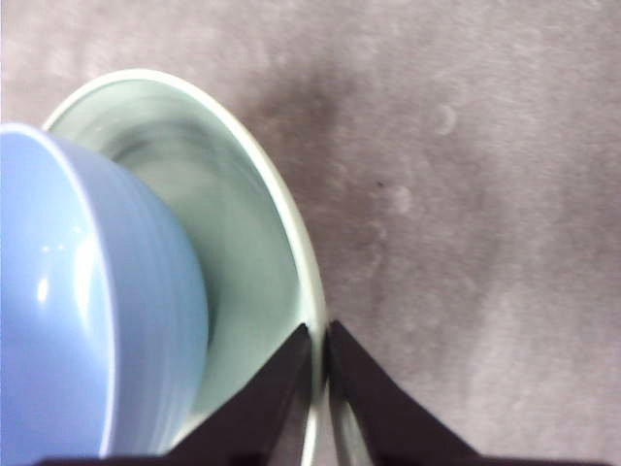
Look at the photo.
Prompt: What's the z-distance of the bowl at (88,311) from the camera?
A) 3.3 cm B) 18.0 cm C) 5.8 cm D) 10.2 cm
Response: B

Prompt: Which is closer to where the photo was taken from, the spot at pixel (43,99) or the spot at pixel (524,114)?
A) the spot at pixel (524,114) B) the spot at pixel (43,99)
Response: A

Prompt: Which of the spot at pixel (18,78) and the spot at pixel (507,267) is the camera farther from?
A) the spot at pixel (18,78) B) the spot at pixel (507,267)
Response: A

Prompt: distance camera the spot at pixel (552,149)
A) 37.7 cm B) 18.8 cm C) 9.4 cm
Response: B

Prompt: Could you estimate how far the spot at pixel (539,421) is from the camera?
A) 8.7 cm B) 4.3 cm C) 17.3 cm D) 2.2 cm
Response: C

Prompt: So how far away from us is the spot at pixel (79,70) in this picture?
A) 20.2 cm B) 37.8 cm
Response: B

